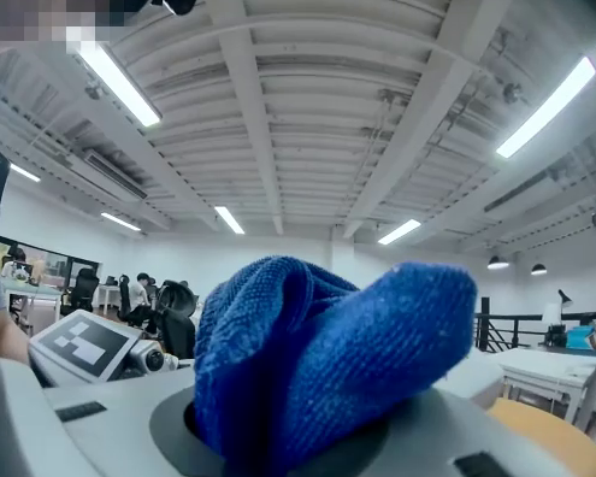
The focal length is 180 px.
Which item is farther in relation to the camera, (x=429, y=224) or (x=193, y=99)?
(x=429, y=224)

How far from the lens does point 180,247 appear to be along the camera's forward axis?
12.067ft

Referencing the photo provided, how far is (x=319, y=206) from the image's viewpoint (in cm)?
344.0

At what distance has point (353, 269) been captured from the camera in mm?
3691

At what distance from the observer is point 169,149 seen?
81.15 inches

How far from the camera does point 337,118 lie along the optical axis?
173.8cm

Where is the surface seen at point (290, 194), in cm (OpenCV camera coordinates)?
(-11.7, -76.0, 312.4)

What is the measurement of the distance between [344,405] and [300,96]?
203.0 cm

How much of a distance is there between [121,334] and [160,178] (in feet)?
10.382

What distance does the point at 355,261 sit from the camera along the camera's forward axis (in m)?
3.732

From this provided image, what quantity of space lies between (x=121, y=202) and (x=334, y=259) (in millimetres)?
4743

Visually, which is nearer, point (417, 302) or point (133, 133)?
point (417, 302)

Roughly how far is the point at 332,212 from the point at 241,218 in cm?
197.2

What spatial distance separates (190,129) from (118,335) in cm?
249.5

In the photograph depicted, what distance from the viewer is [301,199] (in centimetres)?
325.7

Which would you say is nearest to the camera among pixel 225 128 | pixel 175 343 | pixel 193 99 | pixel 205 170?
pixel 175 343

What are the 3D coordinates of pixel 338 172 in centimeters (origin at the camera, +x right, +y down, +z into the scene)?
(58.8, -93.6, 255.6)

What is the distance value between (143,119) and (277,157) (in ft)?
5.199

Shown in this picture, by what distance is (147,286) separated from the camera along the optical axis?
259.8cm

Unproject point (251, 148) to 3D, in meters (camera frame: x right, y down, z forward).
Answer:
(-0.576, -1.164, 2.196)

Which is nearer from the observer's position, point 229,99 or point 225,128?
point 229,99

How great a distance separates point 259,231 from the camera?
12.880 feet

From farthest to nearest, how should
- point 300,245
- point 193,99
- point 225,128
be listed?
point 300,245, point 225,128, point 193,99
